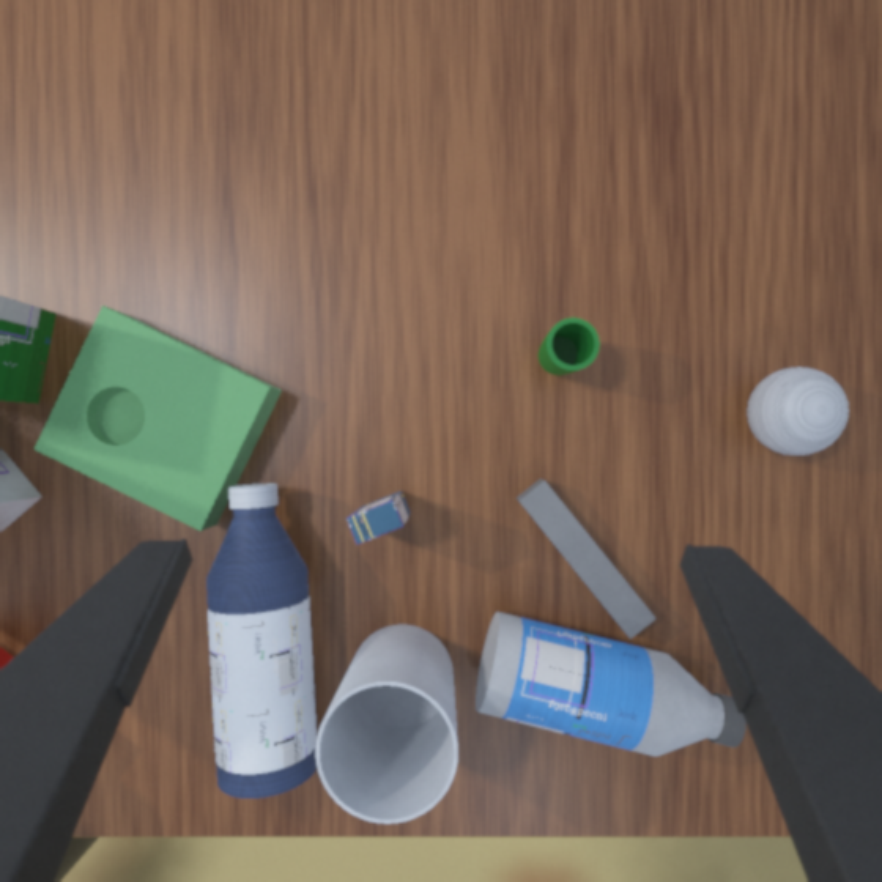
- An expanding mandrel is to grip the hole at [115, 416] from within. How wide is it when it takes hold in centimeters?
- 3.9cm
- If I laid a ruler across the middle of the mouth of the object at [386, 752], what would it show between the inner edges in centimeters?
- 7.2cm
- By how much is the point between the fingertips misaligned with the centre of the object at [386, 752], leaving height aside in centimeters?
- 15.0cm
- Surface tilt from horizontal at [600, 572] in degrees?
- 0 deg
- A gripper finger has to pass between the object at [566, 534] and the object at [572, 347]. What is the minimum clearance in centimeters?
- 7.1cm
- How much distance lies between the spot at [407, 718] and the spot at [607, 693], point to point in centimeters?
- 14.2cm
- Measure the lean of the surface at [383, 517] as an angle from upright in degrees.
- 90 deg
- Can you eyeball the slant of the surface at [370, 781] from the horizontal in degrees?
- 89 deg
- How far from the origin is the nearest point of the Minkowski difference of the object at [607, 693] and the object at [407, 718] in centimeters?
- 1.4cm
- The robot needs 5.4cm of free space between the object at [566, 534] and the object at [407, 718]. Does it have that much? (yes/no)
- Yes
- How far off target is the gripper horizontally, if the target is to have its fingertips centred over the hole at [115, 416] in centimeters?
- 22.0cm
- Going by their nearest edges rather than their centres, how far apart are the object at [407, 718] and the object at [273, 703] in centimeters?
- 2.0cm
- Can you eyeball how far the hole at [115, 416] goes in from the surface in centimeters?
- 1.1cm
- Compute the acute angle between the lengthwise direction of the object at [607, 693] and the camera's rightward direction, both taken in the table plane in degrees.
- 14 deg
